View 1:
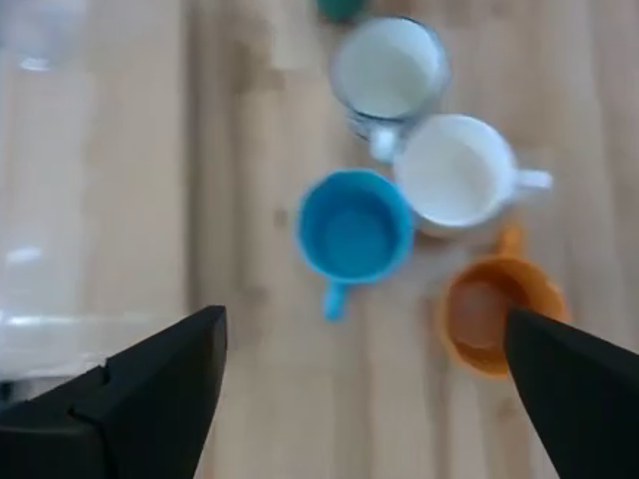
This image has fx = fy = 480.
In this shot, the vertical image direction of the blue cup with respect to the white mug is down.
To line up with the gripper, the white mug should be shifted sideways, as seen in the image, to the left.
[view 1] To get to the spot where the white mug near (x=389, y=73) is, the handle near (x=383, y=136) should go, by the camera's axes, 0.01 m to the right, 0.05 m up and 0.01 m forward.
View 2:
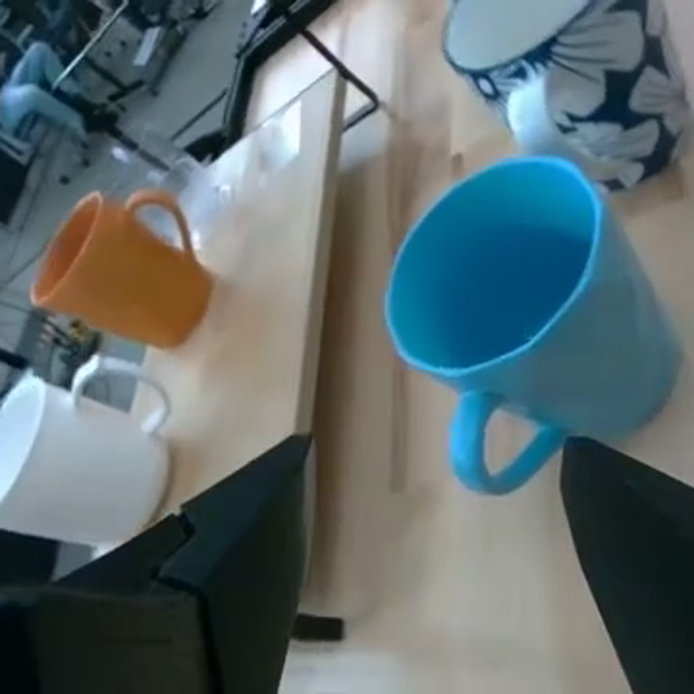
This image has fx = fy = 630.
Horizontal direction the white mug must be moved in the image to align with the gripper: right.
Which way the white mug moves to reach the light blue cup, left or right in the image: right.
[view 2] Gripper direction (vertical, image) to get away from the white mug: up.
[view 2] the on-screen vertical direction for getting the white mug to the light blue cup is up
